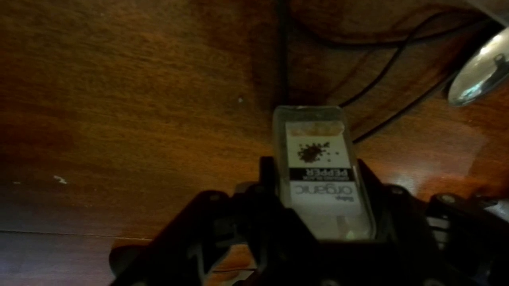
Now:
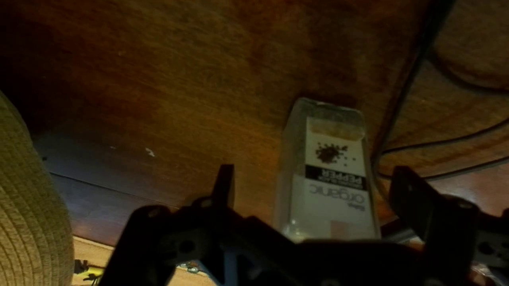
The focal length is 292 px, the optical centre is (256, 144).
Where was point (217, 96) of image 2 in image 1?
[107, 102]
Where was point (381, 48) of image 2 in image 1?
[247, 22]
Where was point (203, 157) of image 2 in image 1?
[118, 173]
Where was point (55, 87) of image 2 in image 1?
out of view
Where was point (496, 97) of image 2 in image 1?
[369, 54]
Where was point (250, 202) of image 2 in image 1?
hidden
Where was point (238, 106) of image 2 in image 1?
[133, 108]
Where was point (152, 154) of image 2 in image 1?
[63, 181]
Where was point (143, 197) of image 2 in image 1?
[73, 233]
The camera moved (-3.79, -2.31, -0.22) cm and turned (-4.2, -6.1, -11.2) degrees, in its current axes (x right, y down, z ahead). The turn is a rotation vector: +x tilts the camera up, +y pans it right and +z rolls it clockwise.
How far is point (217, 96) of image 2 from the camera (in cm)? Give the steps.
Same point in image 1: (107, 102)
Lens distortion: small
With the camera's turn undone = (107, 102) rotated by (4.2, 6.1, 11.2) degrees = (155, 58)
Shift in x = 155 − 217 = -62 px
Pixels from centre = 155 − 256 = -101 px
Depth = (focal length × move right − pixels from centre × move ahead) ÷ shift = (292 × (-3.79) − (-101) × (-0.22)) ÷ (-62) = (-1106.68 − 22.22) ÷ (-62) = -1128.9 ÷ (-62) = 18.2 cm
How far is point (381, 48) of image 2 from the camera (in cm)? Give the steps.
Same point in image 1: (247, 22)
Lens distortion: small
With the camera's turn undone = (247, 22) rotated by (4.2, 6.1, 11.2) degrees = (305, -1)
Shift in x = 305 − 381 = -76 px
Pixels from centre = 305 − 256 = 49 px
Depth = (focal length × move right − pixels from centre × move ahead) ÷ shift = (292 × (-3.79) − 49 × (-0.22)) ÷ (-76) = (-1106.68 − (-10.78)) ÷ (-76) = -1095.9 ÷ (-76) = 14.4 cm
